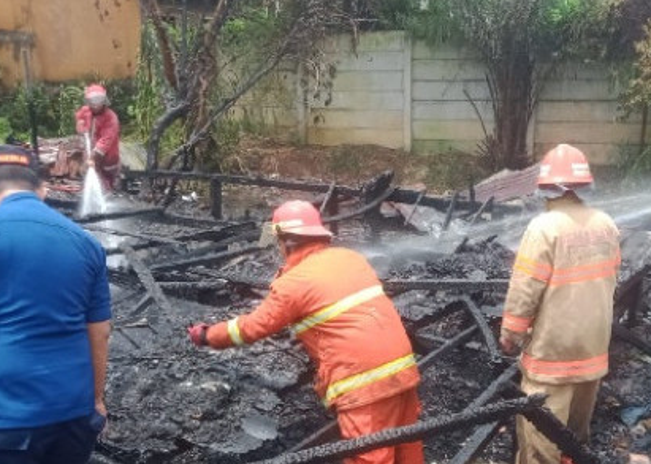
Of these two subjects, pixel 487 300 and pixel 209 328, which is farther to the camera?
pixel 487 300

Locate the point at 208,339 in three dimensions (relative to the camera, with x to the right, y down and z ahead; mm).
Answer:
(-522, 482, 3496)

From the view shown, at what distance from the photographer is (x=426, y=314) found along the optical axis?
189 inches

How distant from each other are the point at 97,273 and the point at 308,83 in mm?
10481

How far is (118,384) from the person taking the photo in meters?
3.85

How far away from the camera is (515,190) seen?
27.8 ft

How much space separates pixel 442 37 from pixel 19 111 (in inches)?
316

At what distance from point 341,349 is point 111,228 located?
181 inches

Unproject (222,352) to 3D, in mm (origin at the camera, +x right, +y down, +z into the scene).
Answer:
(-552, 649, 4202)

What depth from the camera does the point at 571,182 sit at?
3710 mm

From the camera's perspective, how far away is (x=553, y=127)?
11724 mm

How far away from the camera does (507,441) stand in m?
4.59

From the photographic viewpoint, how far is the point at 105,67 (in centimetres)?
1631

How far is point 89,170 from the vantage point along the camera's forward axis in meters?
8.96

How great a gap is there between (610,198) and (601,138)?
1.71 meters

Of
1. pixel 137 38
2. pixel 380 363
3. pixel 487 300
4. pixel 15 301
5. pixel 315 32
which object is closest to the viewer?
pixel 15 301

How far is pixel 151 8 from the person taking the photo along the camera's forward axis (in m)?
10.7

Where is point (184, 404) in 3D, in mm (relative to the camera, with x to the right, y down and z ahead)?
(-662, 814, 3680)

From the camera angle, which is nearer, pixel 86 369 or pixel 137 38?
pixel 86 369

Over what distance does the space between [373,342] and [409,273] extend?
7.16ft

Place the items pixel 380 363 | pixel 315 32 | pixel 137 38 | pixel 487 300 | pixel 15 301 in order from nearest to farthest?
pixel 15 301 → pixel 380 363 → pixel 487 300 → pixel 315 32 → pixel 137 38

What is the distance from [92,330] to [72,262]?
30cm
